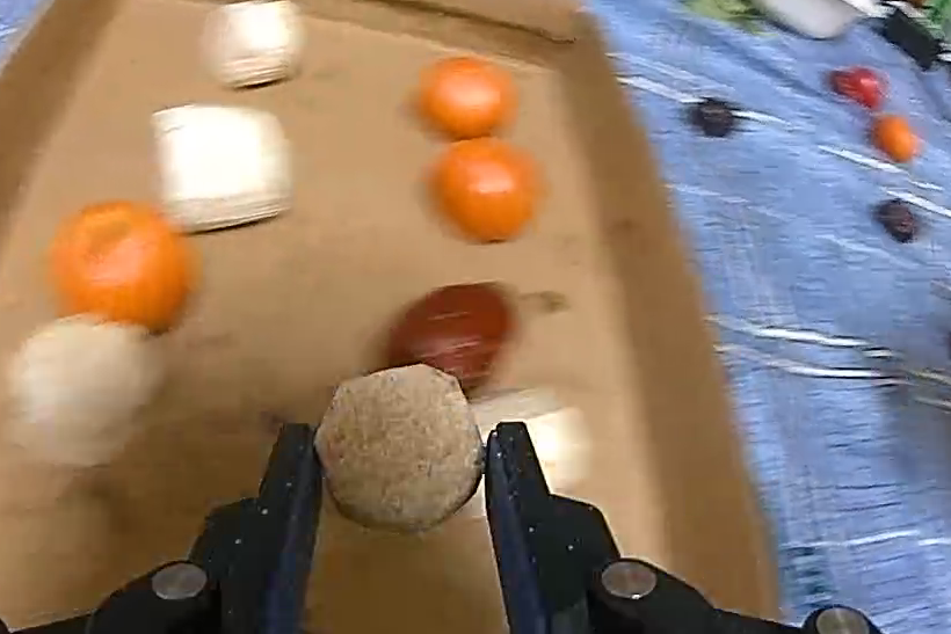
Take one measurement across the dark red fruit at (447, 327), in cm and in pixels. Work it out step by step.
True size ≈ 2.8 cm
Edge pixels: (402, 312), (506, 348)
Apparent size = √((506 − 402)² + (348 − 312)²) = 110 px
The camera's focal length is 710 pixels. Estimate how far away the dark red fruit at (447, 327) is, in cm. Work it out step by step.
Distance from the camera = focal length × true size / apparent size = 710 × 2.8 / 110 = 18.1 cm
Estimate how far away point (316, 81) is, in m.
0.26
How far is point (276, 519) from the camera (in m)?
0.09
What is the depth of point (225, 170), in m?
0.18
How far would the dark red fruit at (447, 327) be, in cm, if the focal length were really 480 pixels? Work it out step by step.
Distance from the camera = focal length × true size / apparent size = 480 × 2.8 / 110 = 12.2 cm
